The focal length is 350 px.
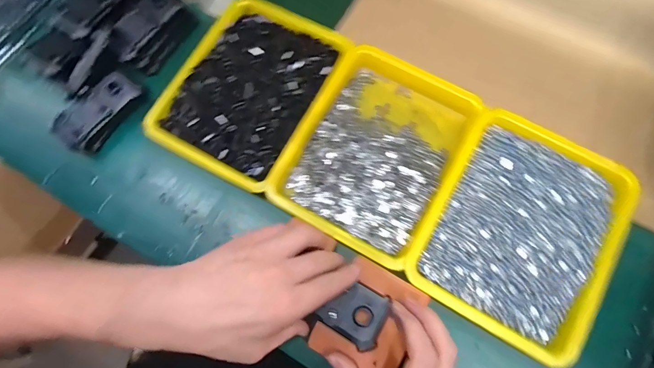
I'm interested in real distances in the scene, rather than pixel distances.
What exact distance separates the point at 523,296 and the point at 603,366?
0.111m

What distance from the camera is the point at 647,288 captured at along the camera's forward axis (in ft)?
1.177

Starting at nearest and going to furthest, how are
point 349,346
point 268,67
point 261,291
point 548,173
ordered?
point 261,291, point 349,346, point 548,173, point 268,67

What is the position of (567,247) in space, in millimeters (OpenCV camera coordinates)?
(242, 64, 353)

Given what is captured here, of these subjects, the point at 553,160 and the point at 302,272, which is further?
the point at 553,160

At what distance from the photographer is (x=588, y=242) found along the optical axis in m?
0.355

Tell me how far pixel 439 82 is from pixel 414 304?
265mm

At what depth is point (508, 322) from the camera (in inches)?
13.46

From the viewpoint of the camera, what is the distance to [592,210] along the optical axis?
36.3 centimetres

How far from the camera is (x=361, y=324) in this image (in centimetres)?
33.8

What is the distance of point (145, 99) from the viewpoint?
1.418 feet

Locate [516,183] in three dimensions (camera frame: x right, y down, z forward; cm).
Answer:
(20.4, -0.1, 37.7)

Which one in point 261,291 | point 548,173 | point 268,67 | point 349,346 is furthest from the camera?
point 268,67

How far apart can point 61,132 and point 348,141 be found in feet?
1.096

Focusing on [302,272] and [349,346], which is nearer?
[302,272]

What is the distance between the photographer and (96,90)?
414 millimetres

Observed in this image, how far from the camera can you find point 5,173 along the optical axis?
2.027 ft

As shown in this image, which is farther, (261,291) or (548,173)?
(548,173)

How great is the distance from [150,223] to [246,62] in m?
0.222

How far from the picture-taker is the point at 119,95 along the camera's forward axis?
411mm

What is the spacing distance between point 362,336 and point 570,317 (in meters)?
0.204

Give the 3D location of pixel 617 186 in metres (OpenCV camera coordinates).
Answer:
(0.302, 0.003, 0.365)

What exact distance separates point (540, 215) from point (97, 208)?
1.598 ft
